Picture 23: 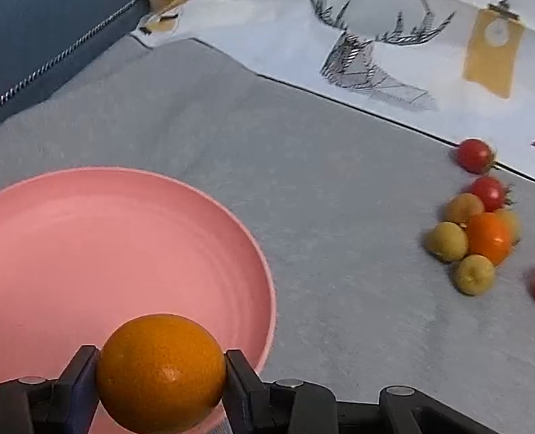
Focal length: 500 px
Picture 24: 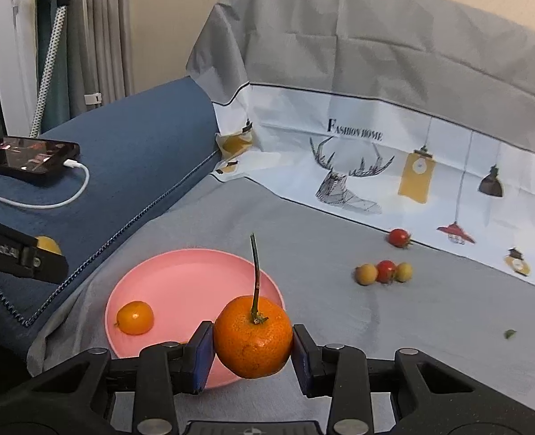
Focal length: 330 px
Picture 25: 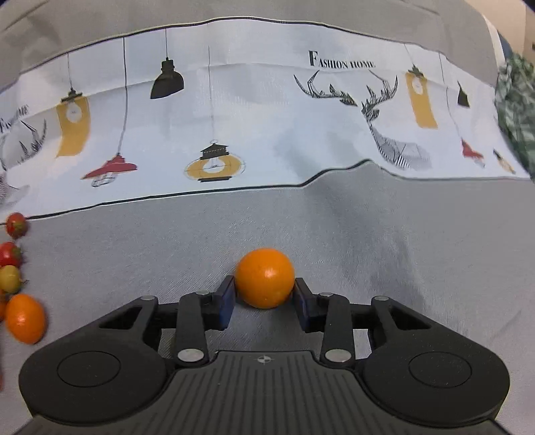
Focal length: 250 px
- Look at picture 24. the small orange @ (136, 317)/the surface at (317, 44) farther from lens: the surface at (317, 44)
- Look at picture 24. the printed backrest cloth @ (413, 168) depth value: 0.637 m
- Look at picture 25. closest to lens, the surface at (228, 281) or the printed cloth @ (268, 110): the surface at (228, 281)
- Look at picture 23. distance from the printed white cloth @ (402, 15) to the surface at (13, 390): 0.563 m
